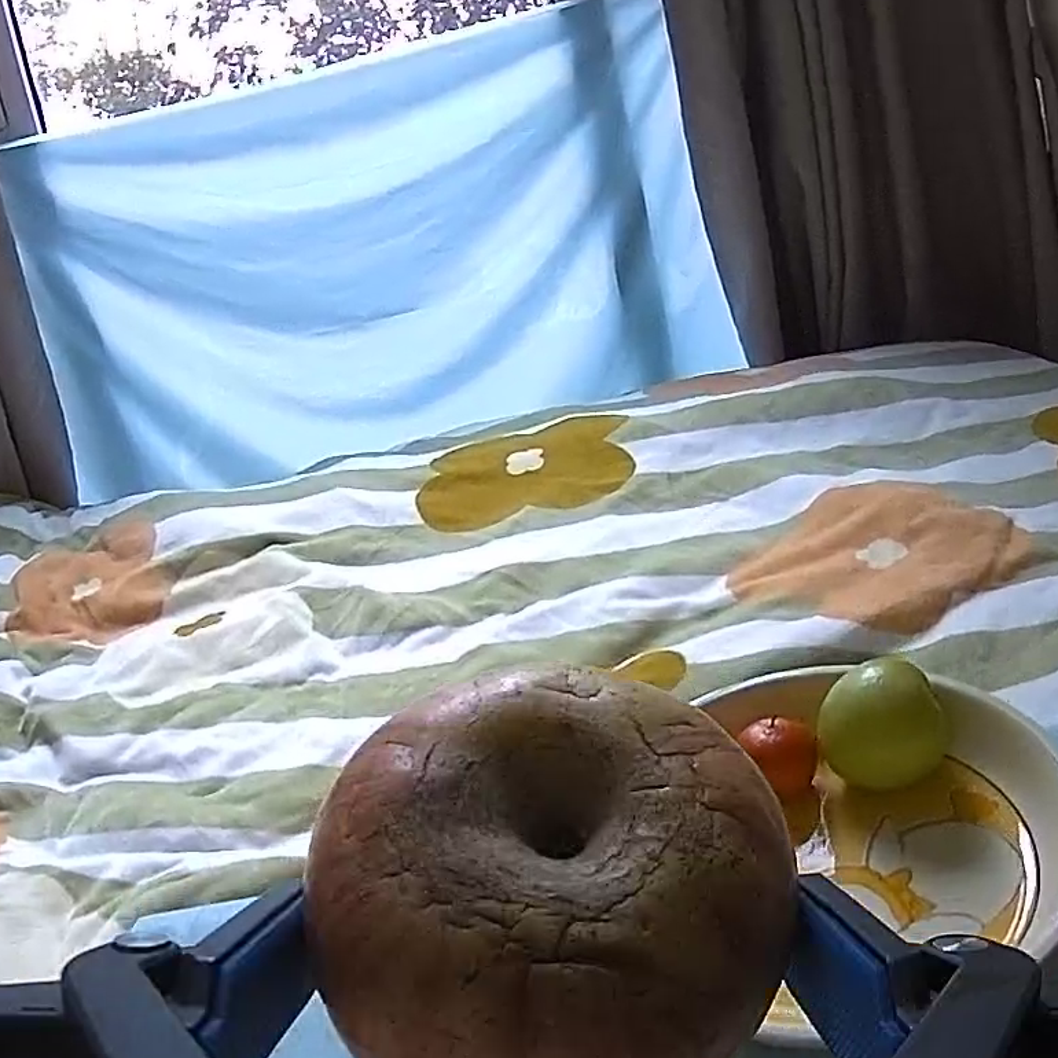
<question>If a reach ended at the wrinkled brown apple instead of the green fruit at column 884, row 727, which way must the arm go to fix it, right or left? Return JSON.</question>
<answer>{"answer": "right"}</answer>
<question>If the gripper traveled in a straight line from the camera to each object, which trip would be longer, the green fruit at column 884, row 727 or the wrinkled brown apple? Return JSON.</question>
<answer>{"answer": "the green fruit"}</answer>
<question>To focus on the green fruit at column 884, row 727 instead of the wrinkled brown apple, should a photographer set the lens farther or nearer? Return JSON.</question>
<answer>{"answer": "farther"}</answer>
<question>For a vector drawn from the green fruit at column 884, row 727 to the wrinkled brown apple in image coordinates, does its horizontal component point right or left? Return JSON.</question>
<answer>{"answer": "left"}</answer>
